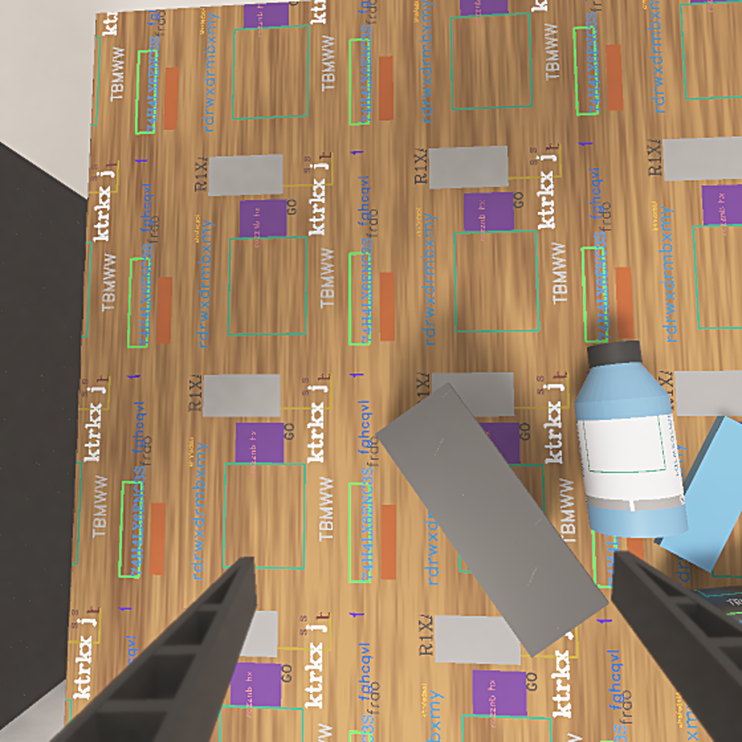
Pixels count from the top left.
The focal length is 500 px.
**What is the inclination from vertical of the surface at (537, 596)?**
90°

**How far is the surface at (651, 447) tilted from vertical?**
84°

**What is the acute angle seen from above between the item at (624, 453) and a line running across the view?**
85°

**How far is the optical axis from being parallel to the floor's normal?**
6°

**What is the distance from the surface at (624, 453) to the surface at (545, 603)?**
104 millimetres

